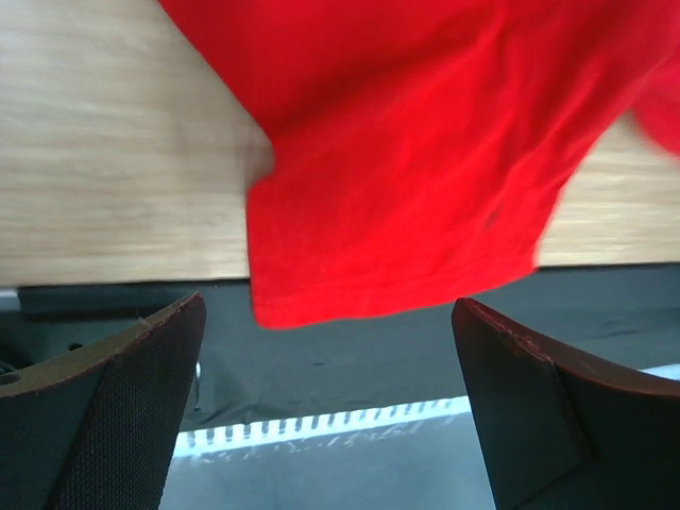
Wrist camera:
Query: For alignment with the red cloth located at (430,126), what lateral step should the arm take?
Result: 1.7 inches right
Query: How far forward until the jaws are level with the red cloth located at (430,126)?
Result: 3.0 inches
